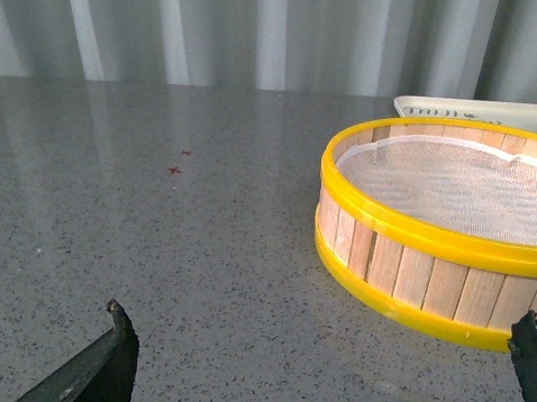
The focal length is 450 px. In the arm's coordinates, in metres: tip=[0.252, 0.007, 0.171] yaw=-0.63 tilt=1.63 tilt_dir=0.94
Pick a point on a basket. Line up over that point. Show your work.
Basket: at (454, 283)
Going straight down, the gripper lands: below the picture
Offset right in the picture ≈ 0.086 m
Offset up in the picture ≈ 0.120 m
Picture right, in the arm's axes = (cos(yaw), sin(yaw)) = (cos(-0.63), sin(-0.63)) = (0.808, -0.589)
Picture up, in the arm's axes = (-sin(yaw), cos(yaw)) = (0.589, 0.808)
Move = offset right × picture right + offset up × picture up = 0.086 × (0.808, -0.589) + 0.120 × (0.589, 0.808) = (0.140, 0.046) m
Goal = tip + move = (0.252, 0.007) + (0.140, 0.046) = (0.392, 0.053) m
Length of the move = √(0.140² + 0.046²) = 0.147 m
Lined up before moving (within 0.02 m)? 0.147 ≥ 0.02, so no
